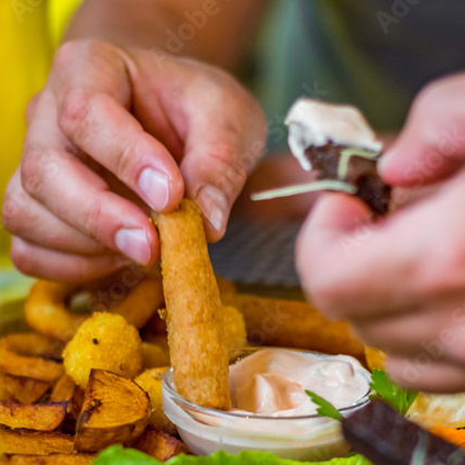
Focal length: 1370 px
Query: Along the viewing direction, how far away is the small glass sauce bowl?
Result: roughly 0.574 meters
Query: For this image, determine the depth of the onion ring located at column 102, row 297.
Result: roughly 0.725 meters
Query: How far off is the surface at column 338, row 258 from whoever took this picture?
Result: roughly 0.446 meters
